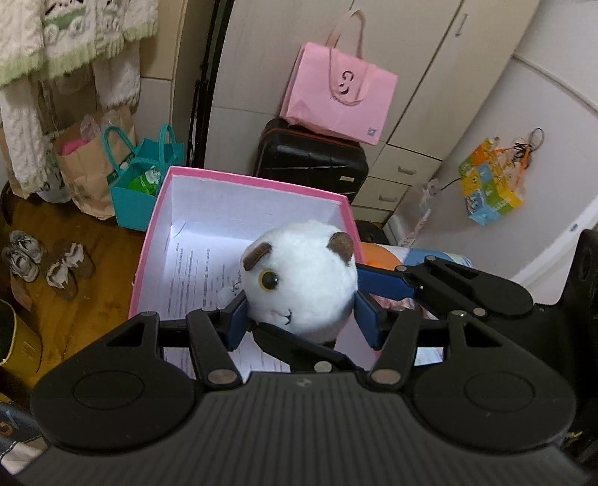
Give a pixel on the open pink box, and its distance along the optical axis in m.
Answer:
(247,180), 0.294 m

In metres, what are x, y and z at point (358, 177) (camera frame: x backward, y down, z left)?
(-0.898, -0.177, -0.187)

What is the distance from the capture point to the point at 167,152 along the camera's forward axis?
902 mm

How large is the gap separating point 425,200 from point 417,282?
47.01 inches

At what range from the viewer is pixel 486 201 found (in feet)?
2.652

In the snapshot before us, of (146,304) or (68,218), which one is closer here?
(146,304)

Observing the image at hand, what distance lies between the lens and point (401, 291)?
162mm

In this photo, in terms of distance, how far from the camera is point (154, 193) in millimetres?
788

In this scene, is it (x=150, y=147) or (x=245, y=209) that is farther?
(x=150, y=147)

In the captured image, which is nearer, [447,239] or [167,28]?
[167,28]

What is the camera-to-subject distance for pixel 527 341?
0.095 meters

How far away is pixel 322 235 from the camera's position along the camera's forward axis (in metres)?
0.136

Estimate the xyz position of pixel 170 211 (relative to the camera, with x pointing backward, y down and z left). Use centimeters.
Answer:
(-30.6, -2.4, 15.7)

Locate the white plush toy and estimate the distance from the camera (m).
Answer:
(299, 277), 0.121 m

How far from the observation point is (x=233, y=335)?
0.101m

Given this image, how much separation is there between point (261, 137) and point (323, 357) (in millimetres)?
867

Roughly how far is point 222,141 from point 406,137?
0.738m

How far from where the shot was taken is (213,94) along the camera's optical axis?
2.772 feet

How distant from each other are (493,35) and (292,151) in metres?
0.927
